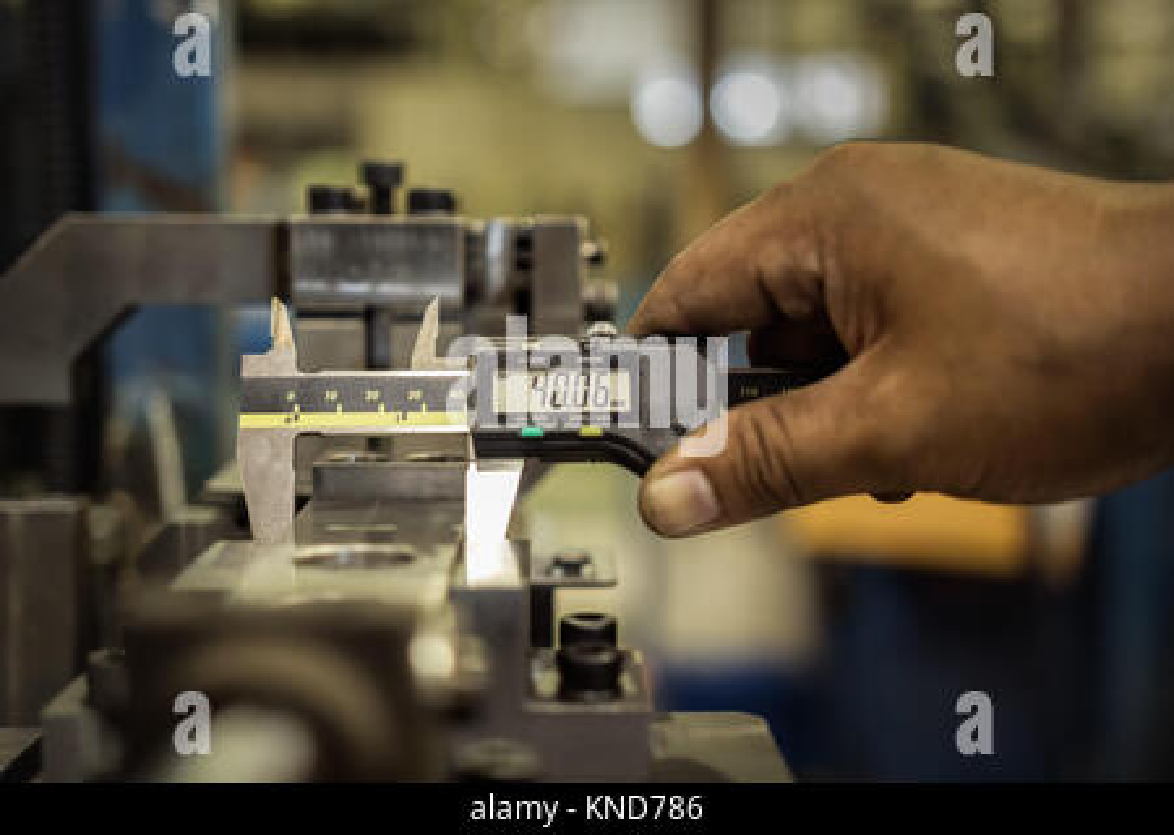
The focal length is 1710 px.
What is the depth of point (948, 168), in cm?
41.0
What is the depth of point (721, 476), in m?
0.415
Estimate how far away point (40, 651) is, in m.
0.474
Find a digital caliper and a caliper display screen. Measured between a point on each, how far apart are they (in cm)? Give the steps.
Digital caliper: at (494, 400), depth ≈ 41.5 cm
Caliper display screen: at (562, 390), depth ≈ 41.7 cm
Difference in the image plane ≈ 1.7 cm
Depth difference = 41.7 - 41.5 = 0.2 cm
Distance = sqrt(difference in the image plane^2 + depth difference^2) = sqrt(1.7^2 + 0.2^2) = 1.7 cm
